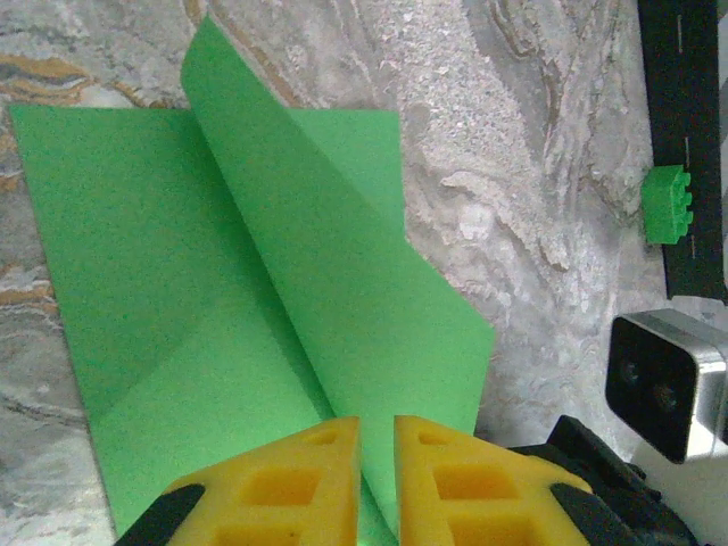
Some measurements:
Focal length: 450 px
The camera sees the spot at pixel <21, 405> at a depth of 8 cm.
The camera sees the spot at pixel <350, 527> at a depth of 6 cm.
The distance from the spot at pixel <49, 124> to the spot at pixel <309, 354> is 8 cm.
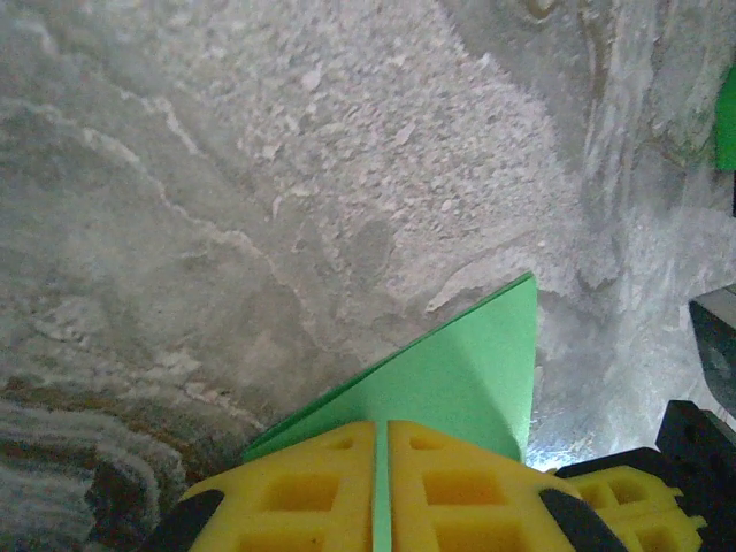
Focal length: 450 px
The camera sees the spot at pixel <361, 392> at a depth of 9 cm.
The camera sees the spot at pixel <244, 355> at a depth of 7 cm.
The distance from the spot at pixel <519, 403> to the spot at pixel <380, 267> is 9 cm.
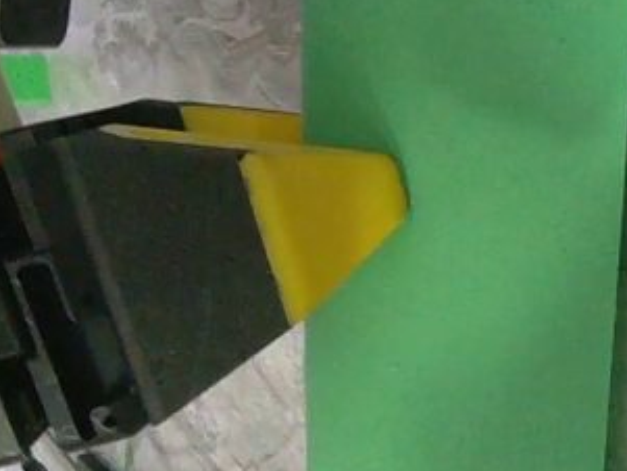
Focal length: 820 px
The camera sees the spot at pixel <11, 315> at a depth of 17 cm.
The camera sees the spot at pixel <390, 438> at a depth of 21 cm.
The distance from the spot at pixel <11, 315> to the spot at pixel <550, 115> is 12 cm.
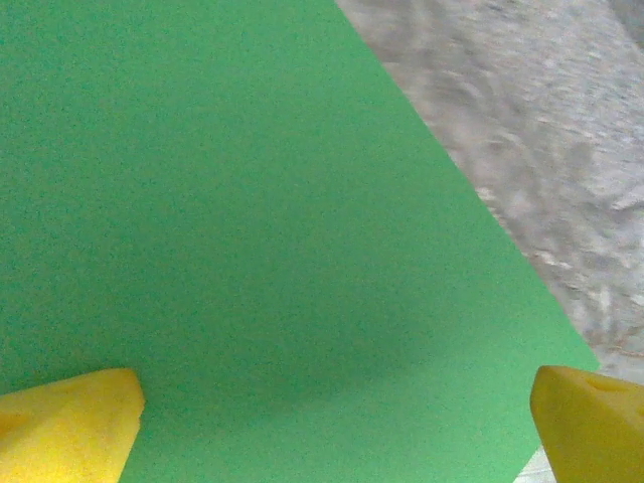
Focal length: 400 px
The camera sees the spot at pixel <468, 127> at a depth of 12 cm.
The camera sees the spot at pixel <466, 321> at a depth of 12 cm.
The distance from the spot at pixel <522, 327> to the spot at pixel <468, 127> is 7 cm.
